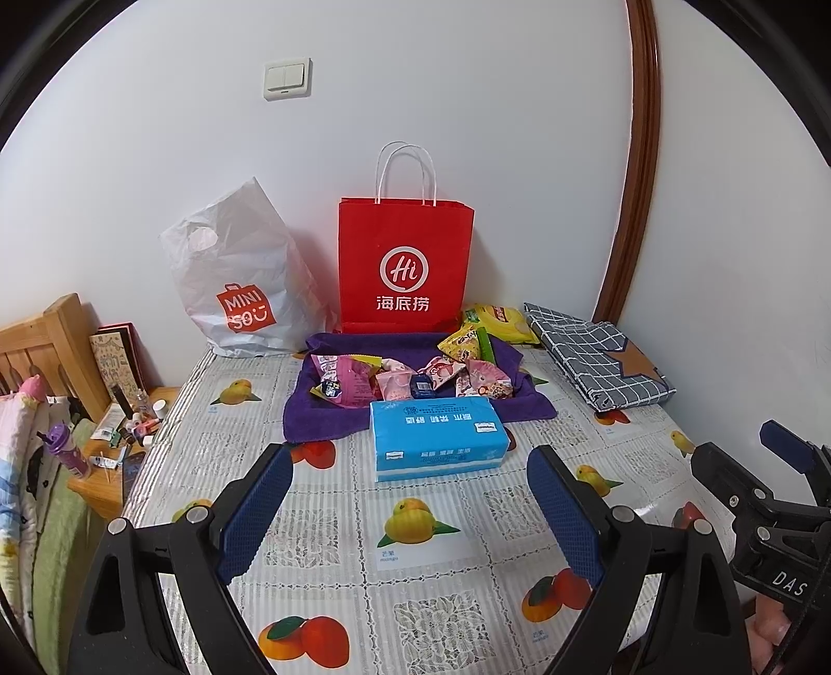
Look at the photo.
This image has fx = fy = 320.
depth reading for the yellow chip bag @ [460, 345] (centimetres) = 52.3
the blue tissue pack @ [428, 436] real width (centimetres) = 9.4
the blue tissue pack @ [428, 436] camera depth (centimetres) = 34.5
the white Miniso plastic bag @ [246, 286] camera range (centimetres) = 46.1
